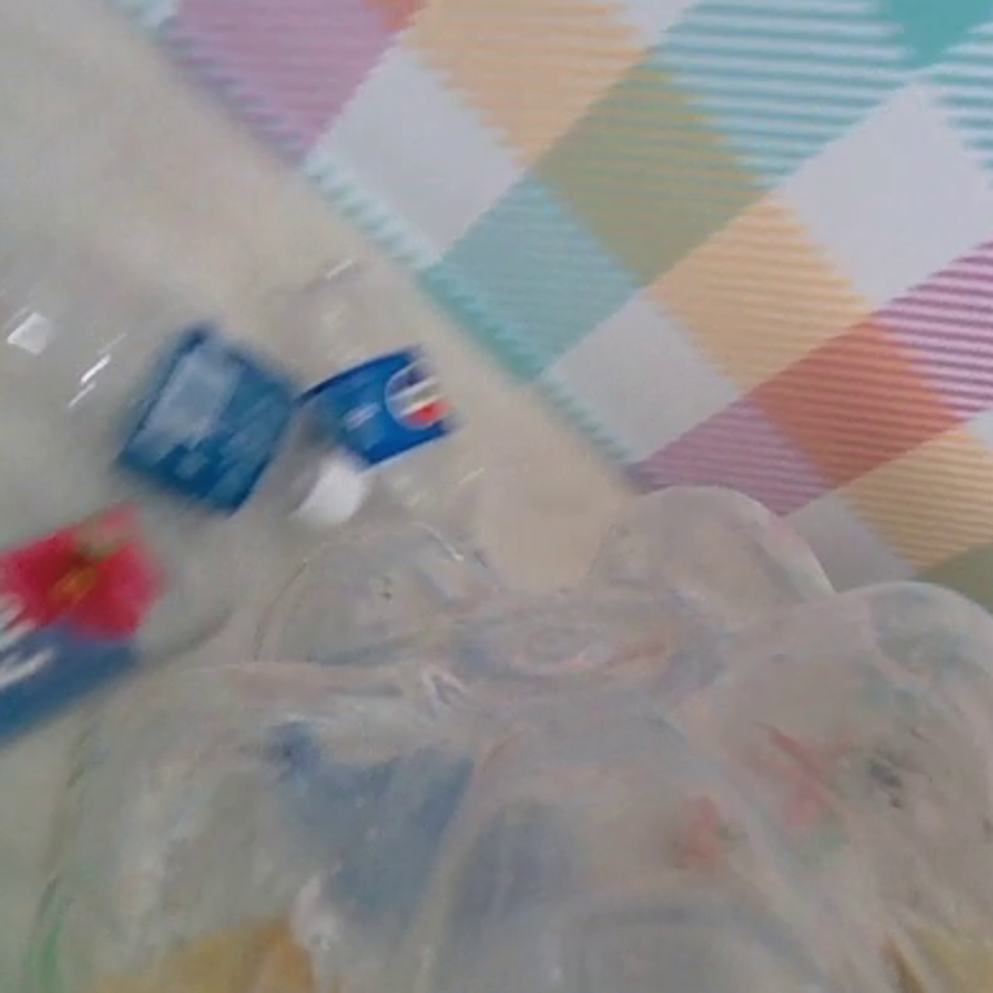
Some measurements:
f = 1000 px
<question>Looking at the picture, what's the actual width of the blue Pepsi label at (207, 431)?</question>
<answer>Approximately 4.8 cm.</answer>
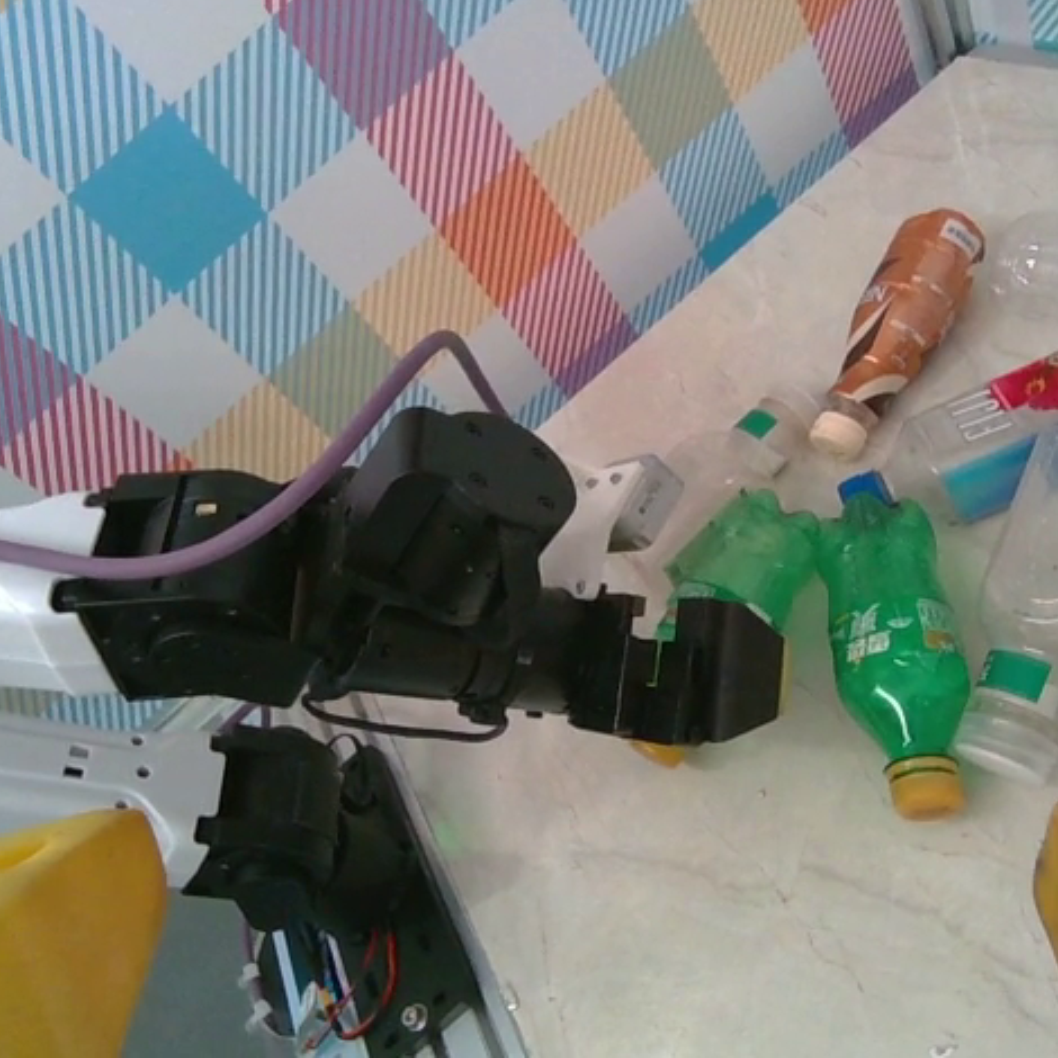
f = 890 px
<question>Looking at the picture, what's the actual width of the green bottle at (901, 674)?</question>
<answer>Approximately 5.7 cm.</answer>
